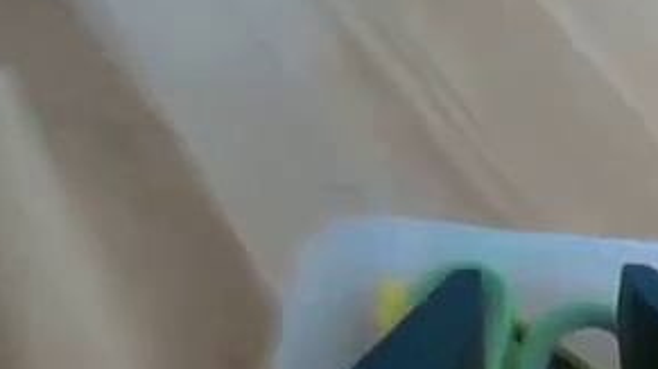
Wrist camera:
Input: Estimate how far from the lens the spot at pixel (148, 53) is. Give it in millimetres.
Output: about 287mm
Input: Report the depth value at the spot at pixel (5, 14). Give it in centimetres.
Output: about 30.9cm
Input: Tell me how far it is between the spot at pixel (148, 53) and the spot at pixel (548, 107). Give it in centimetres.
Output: about 14.9cm
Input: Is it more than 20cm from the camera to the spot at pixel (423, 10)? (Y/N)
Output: Y
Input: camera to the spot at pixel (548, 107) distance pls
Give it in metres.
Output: about 0.243m
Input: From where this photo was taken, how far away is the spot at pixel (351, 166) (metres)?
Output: about 0.250m
